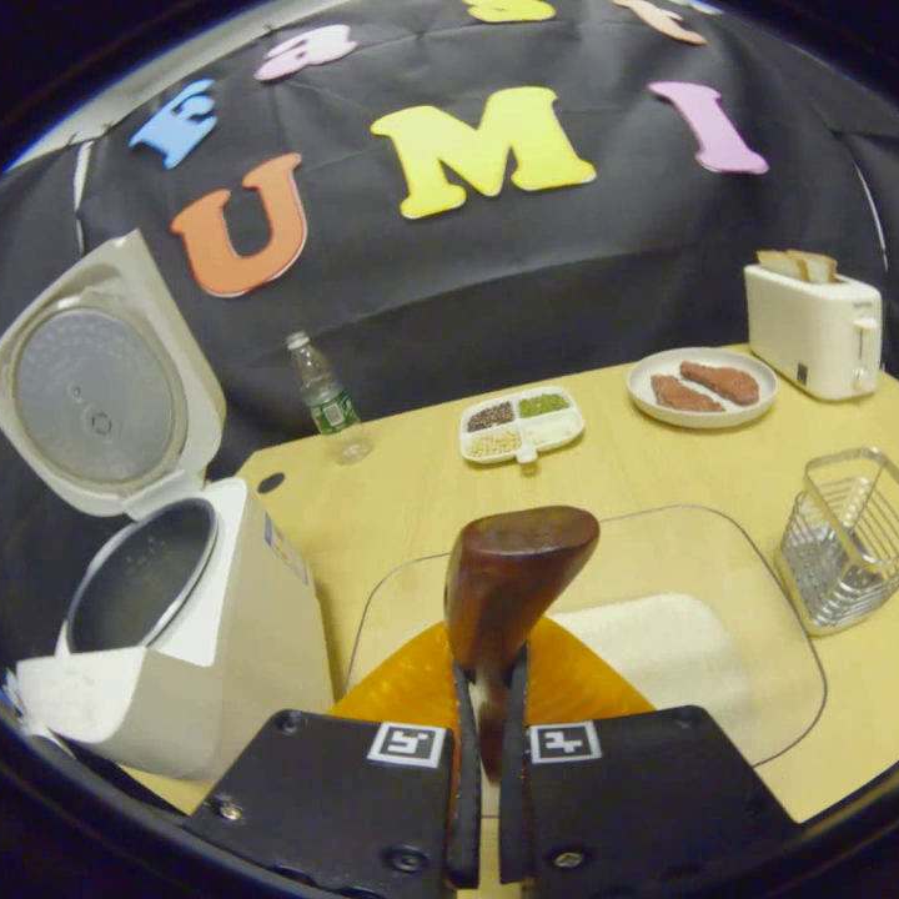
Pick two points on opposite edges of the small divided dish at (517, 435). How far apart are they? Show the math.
Physical size ~ 16.5 cm
Opposite edges: (459, 441), (581, 414)
Size in the image = sqrt((581 - 459)**2 + (441 - 414)**2) = 125 px
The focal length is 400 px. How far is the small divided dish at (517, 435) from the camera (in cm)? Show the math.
Distance = focal length * physical size / size in the image = 400 * 16.5 / 125 = 52.8 cm
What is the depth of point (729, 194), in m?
0.496
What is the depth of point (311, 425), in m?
0.796
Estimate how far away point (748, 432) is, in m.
0.383
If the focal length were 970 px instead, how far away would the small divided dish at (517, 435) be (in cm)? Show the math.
Distance = focal length * physical size / size in the image = 970 * 16.5 / 125 = 128.0 cm
